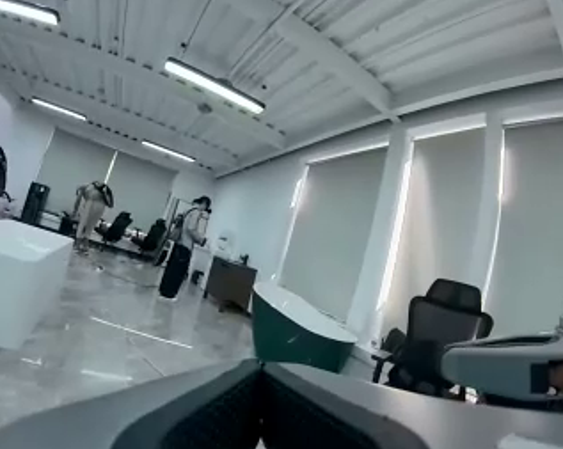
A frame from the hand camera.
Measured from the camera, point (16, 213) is 14 feet away.
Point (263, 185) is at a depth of 16 feet.
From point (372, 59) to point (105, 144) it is 16 feet.
